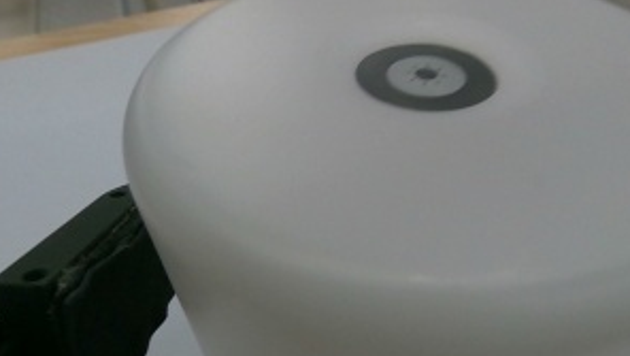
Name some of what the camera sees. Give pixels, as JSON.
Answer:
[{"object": "small grey ring", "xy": [426, 77]}]

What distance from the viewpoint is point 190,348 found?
0.543 feet

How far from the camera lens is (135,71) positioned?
31.5cm

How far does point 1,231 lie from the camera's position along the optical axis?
21.3cm

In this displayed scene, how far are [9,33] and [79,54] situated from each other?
1984 mm

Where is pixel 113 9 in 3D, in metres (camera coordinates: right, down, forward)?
(-0.866, -0.727, 2.060)

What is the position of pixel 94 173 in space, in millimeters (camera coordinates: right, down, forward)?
(-110, -2, 238)

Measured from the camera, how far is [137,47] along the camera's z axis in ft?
1.111

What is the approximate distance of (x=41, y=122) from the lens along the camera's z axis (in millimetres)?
275

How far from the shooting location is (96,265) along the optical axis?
7.1cm

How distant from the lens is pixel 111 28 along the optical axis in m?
0.392

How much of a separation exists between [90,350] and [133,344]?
1.0 centimetres

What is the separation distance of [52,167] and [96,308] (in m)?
0.203

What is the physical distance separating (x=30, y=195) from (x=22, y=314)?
0.629ft

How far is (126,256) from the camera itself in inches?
2.95

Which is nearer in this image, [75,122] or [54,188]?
[54,188]
